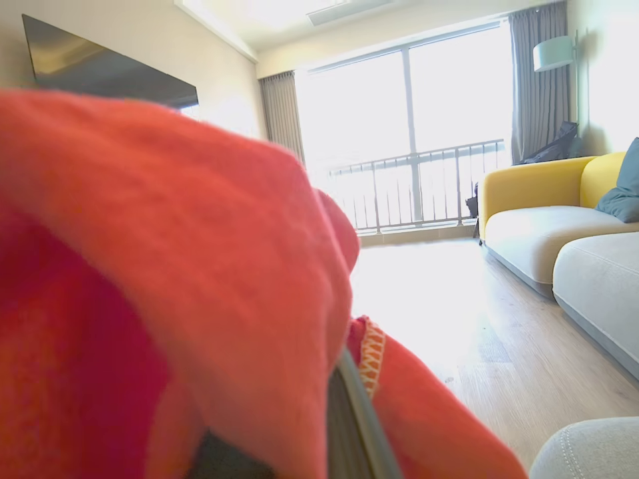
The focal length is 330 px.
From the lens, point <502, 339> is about 1.35 meters away.
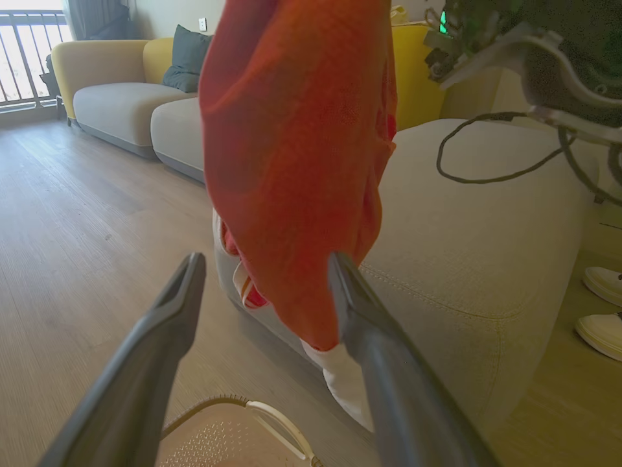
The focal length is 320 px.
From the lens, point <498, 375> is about 0.39 meters away.
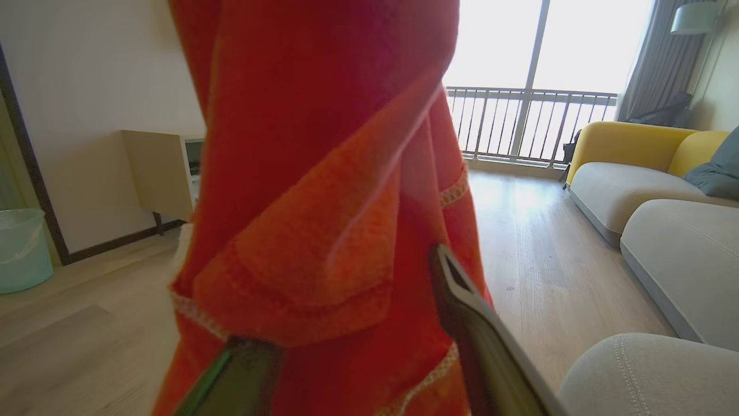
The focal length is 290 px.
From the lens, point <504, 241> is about 1.53 meters away.
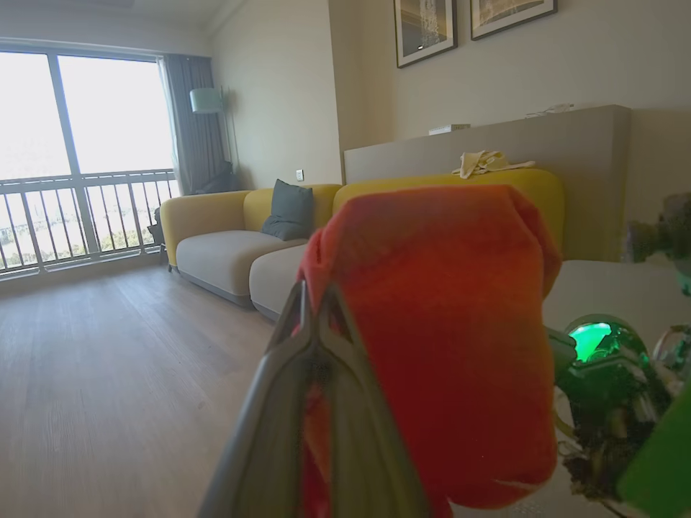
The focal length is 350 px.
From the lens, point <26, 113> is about 2.51 meters away.
